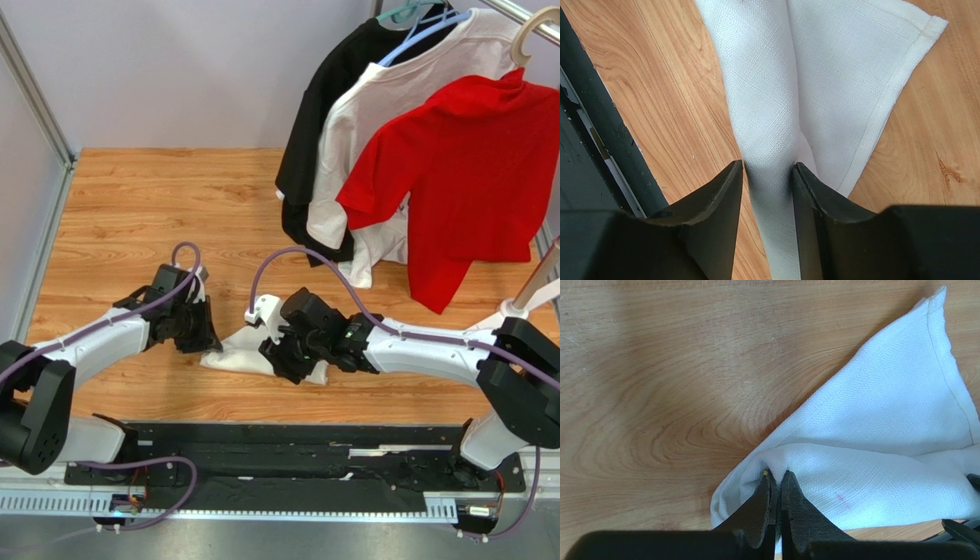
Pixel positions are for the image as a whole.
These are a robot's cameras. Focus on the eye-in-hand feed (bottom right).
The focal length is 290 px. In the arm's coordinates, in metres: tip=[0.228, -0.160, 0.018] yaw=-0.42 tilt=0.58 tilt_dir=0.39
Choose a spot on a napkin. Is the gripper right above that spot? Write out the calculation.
Napkin: pixel (893, 413)
Where the gripper would land: (769, 465)
Error right in the picture ≈ 0.081 m
Error up in the picture ≈ 0.020 m
Picture right, in the arm's axes = (cos(yaw), sin(yaw)) = (cos(-0.42), sin(-0.42)) = (0.913, -0.408)
Picture up, in the arm's axes = (-sin(yaw), cos(yaw)) = (0.408, 0.913)
Move = error right × picture right + error up × picture up = 0.081 × (0.913, -0.408) + 0.020 × (0.408, 0.913) = (0.082, -0.015) m
Target = tip + move = (0.228, -0.160) + (0.082, -0.015) = (0.310, -0.175) m
Length of the move = √(0.082² + (-0.015)²) = 0.083 m
Lined up (within 0.02 m)? 0.083 ≥ 0.02, so no
